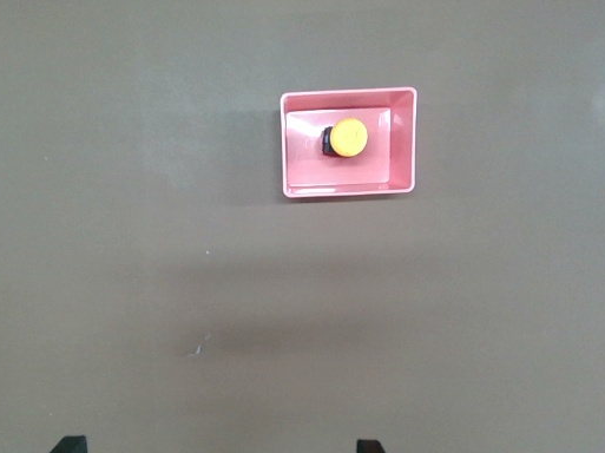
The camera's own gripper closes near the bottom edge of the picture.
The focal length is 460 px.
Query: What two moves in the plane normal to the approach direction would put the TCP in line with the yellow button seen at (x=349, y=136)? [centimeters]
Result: Right: 11.3 centimetres, up: 17.9 centimetres.
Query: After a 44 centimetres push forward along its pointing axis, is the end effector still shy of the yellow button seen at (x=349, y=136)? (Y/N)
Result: N.
